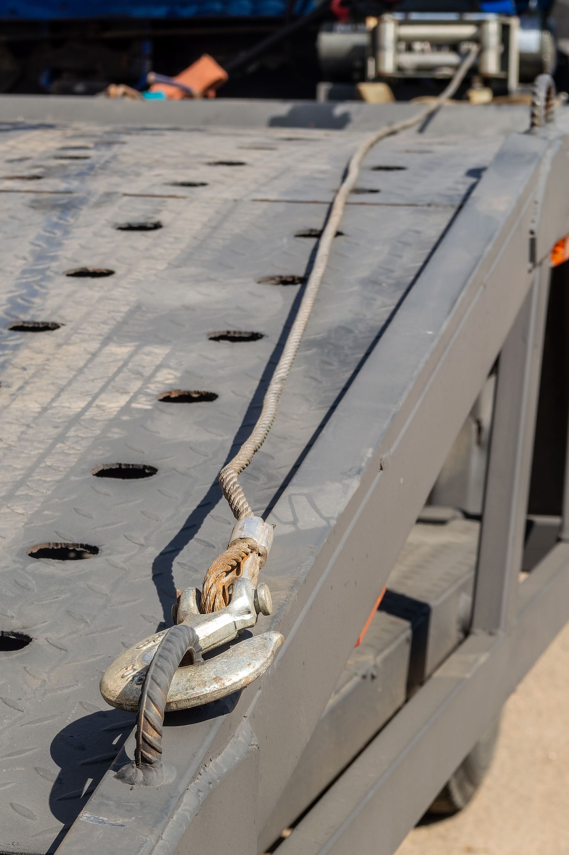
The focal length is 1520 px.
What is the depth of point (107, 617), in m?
1.276
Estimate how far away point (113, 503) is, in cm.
142.0
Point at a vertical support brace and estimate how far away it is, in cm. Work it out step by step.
Pixel: (511, 464)
Endpoints: (490, 631), (544, 264)
Size in pixels = sqrt((544 - 490)^2 + (631 - 264)^2) = 371 px
Physical size: about 49.3 cm
Depth = focal length * physical size / size in pixels = 1520 * 49.3 / 371 = 202.0 cm
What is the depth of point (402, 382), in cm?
148.5
